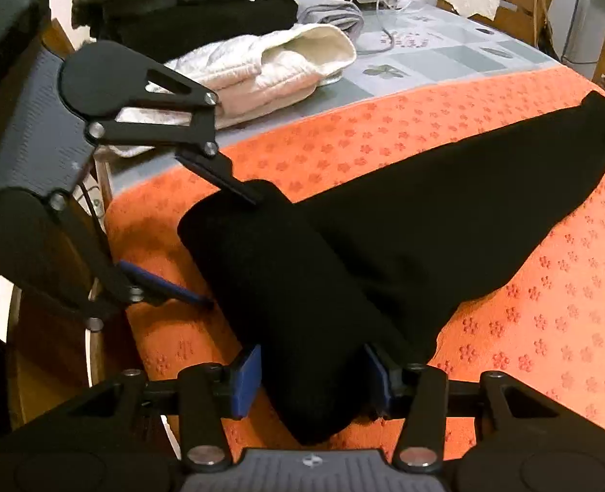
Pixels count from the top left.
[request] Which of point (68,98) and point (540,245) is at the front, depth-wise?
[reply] Point (68,98).
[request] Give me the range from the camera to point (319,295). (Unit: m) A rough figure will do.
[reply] Maybe 0.16 meters.
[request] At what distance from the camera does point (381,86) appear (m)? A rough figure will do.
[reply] About 0.39 meters from the camera.
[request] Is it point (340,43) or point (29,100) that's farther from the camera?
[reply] I think point (340,43).
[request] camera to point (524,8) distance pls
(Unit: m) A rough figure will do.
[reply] About 0.80 meters from the camera.
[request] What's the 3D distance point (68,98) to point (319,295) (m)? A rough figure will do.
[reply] 0.15 meters or so.
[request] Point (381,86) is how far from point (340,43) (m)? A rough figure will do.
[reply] Best guess: 0.09 meters.
